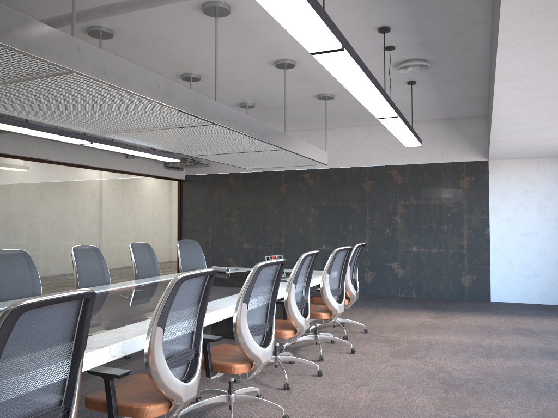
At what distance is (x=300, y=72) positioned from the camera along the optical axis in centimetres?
622

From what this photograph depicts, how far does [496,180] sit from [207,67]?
563cm

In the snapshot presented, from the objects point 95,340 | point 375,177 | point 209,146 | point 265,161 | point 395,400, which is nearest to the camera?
point 95,340

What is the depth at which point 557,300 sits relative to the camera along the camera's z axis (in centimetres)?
825

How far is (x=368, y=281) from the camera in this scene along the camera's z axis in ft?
31.2

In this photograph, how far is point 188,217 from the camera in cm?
1119

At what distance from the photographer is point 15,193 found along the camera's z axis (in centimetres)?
732

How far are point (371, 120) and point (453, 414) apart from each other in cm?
640

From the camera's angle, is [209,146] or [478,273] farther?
[478,273]

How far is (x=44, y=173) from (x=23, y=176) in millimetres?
394

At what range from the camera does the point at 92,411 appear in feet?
11.9

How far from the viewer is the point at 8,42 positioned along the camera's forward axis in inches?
94.5

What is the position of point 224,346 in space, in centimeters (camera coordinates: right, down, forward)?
(-42, 106, 372)

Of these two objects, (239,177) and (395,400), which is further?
(239,177)

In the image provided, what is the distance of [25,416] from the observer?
5.96 ft

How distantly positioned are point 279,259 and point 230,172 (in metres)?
7.65

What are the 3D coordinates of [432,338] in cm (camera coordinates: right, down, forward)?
(187, 158, 588)

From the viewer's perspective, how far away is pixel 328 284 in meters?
5.05

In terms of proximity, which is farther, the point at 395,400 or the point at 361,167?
the point at 361,167

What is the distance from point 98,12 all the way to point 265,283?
2600mm

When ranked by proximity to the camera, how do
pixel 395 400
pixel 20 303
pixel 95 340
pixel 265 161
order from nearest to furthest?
1. pixel 20 303
2. pixel 95 340
3. pixel 395 400
4. pixel 265 161

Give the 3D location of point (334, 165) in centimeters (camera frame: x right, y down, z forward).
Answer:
(114, -89, 986)

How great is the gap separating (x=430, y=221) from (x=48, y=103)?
7.22 meters
